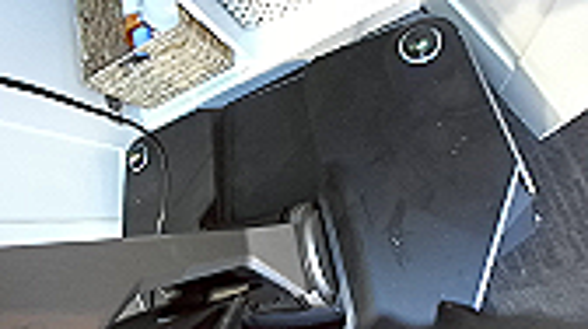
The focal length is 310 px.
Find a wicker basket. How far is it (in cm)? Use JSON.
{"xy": [190, 57], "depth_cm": 71.8}
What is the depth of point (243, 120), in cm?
59.1
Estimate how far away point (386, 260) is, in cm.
38.2
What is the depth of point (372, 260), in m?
0.388
